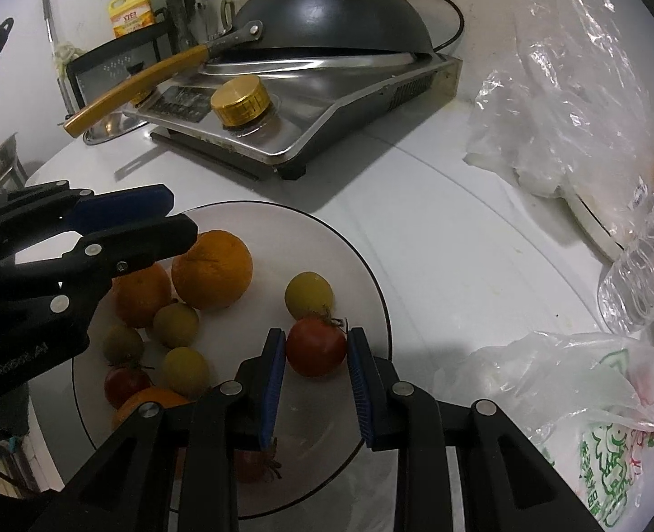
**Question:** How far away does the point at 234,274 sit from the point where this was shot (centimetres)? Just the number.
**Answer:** 13.0

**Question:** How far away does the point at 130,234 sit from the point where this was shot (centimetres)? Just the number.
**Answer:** 8.7

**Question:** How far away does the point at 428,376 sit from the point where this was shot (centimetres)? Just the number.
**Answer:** 13.6

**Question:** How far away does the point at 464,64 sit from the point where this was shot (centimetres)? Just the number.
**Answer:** 35.2

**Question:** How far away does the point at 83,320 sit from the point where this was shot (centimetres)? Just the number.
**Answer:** 5.9

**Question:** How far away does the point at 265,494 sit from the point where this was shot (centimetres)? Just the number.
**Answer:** 8.2

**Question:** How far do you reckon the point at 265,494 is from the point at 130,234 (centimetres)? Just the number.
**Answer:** 11.7

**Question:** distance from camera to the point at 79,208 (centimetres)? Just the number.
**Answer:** 8.8

